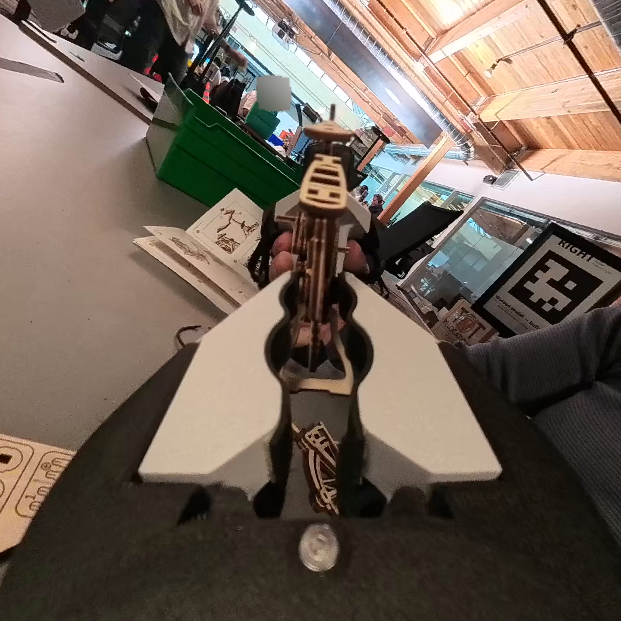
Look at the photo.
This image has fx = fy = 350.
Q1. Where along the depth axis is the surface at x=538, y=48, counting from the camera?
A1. about 3845 millimeters

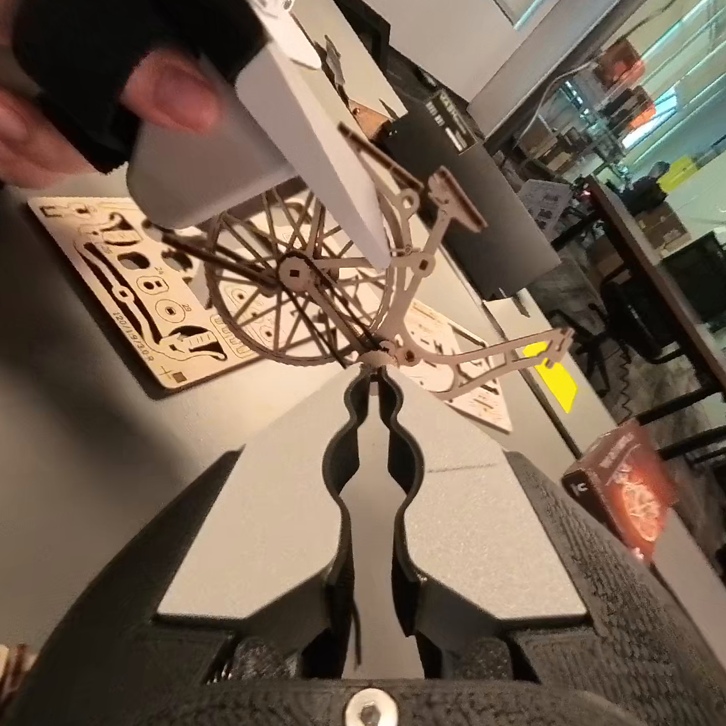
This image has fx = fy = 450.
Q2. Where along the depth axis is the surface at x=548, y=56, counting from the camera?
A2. about 4510 millimeters

